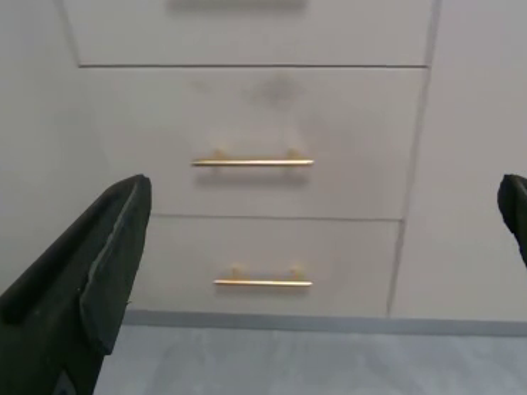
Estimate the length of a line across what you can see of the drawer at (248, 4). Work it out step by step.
Actual size: about 39.6 cm
Edge pixels: (64, 4), (432, 4)
Size in the image = 432 - 64 = 368 px
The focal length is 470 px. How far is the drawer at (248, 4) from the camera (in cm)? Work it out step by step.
Depth = focal length * actual size / size in the image = 470 * 39.6 / 368 = 50.6 cm
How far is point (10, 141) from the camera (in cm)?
62.5
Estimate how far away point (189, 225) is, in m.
0.698
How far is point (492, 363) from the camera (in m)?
0.782
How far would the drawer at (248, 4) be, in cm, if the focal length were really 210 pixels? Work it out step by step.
Depth = focal length * actual size / size in the image = 210 * 39.6 / 368 = 22.6 cm
